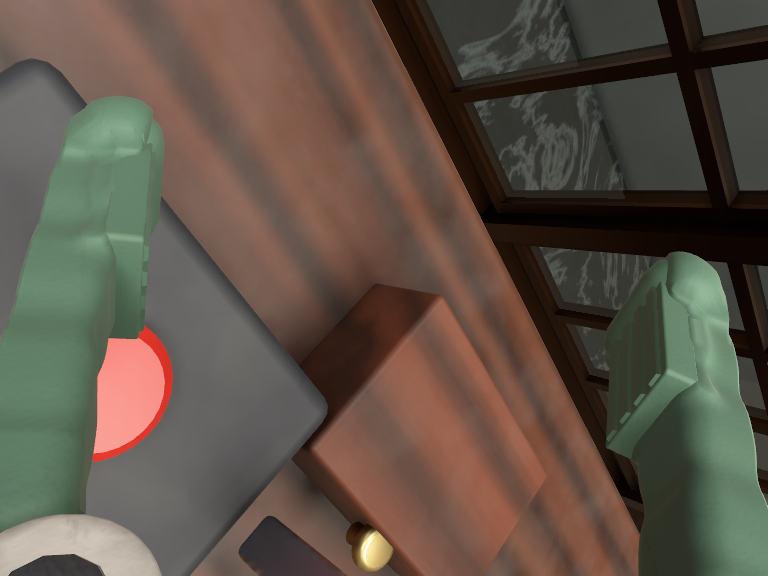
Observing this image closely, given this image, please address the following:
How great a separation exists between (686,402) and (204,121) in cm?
21.1

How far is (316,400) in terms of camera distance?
244 mm

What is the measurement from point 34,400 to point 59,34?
0.193m

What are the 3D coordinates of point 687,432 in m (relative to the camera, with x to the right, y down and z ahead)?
(0.047, 0.023, 0.098)

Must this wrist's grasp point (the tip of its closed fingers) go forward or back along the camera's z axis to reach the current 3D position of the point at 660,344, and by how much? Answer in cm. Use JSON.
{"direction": "back", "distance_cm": 2.3}

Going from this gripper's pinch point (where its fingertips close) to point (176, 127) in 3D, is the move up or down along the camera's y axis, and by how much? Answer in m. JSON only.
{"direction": "up", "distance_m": 0.051}

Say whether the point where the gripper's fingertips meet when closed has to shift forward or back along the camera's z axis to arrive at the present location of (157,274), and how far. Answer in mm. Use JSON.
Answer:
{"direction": "forward", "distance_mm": 63}

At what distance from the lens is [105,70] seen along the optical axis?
22.8 centimetres

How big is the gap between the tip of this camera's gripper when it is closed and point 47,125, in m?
0.110

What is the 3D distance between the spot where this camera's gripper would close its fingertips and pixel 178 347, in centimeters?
10.5

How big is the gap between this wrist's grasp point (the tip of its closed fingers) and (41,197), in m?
0.108

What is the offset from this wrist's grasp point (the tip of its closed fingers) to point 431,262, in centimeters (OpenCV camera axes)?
(2.1, -0.2, 20.6)

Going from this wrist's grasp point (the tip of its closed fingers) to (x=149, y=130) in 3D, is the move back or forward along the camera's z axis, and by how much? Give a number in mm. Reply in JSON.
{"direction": "back", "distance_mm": 21}

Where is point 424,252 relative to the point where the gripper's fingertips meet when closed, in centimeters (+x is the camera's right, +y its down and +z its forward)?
(1.7, -0.8, 20.2)

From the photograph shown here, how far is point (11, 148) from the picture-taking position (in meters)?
0.169

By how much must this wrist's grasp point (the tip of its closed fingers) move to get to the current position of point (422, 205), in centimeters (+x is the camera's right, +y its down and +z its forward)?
(1.6, -3.2, 19.7)

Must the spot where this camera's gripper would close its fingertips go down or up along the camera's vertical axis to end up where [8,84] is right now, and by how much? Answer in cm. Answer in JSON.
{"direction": "up", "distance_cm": 4.3}

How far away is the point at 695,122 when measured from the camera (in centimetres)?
89.3

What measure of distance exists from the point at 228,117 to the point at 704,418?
216 millimetres

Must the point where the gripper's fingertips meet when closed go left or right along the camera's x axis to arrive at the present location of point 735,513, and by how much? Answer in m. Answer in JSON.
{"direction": "right", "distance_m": 0.043}
